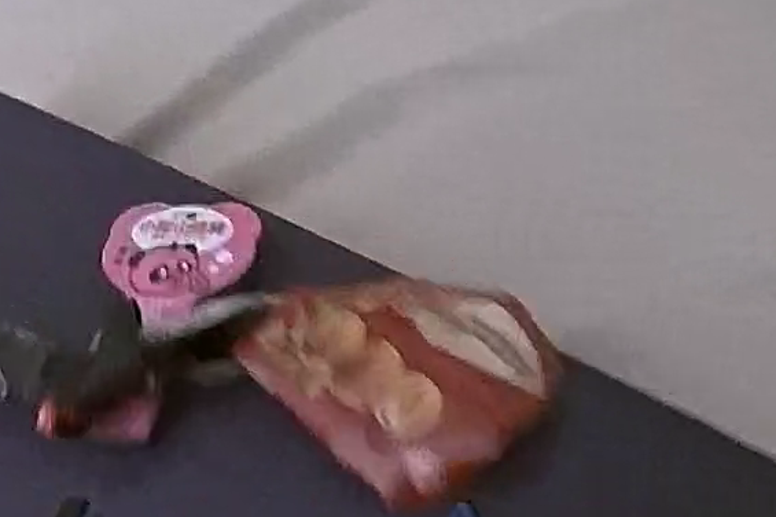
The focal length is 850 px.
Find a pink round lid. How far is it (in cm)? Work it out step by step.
Pixel: (176, 241)
Opposite edges: (117, 290), (248, 206)
Span in the image = sqrt((248 - 117)^2 + (290 - 206)^2) = 156 px
Actual span ≈ 5.2 cm
Depth = focal length * actual span / span in the image = 850 * 5.2 / 156 = 28.3 cm
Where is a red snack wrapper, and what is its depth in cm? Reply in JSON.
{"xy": [396, 385], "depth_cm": 22.1}
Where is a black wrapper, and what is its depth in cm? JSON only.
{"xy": [54, 367], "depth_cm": 23.0}
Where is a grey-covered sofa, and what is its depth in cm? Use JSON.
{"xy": [548, 2], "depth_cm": 45.0}
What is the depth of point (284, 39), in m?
0.461
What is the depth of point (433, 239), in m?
0.336
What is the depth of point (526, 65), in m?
0.406
